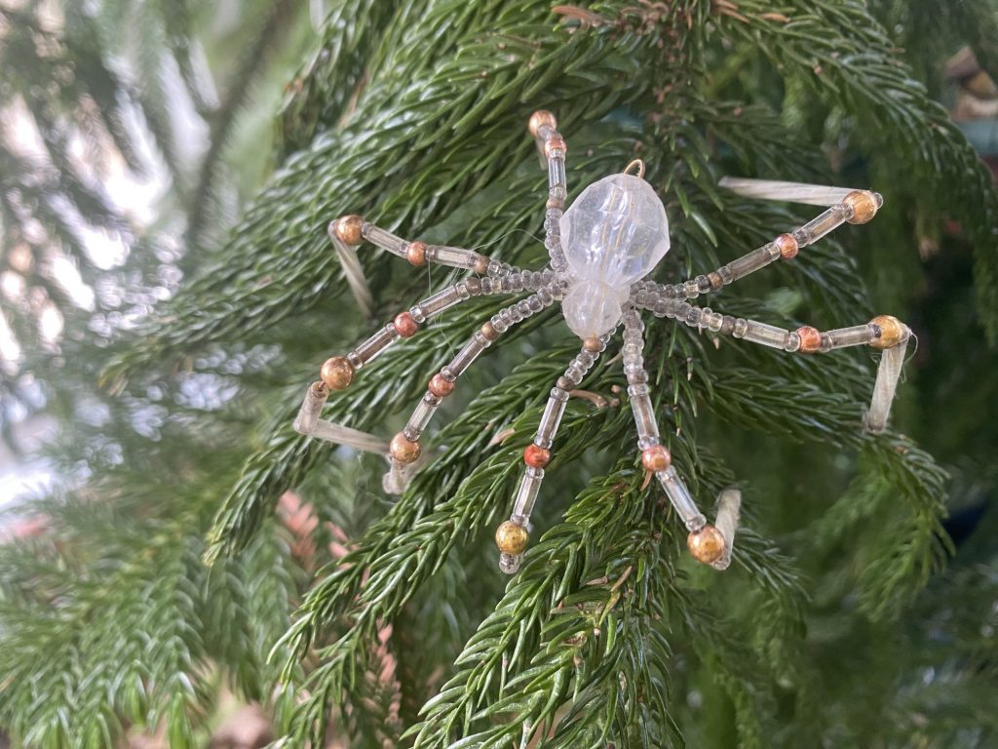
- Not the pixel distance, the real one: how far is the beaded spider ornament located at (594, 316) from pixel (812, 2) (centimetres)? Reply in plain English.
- That's roughly 7.1 cm.
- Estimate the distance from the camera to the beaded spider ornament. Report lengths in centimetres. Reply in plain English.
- Depth: 13.9 cm.
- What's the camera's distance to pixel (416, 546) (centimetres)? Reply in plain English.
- I'd estimate 14.3 cm.
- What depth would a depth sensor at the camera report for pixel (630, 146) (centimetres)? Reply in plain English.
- It's roughly 16.5 cm from the lens.
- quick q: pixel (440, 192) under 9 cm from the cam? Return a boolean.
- false
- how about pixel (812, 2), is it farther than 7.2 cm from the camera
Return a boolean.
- true
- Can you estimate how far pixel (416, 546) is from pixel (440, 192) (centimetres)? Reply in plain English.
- Around 5.9 cm, point to point.
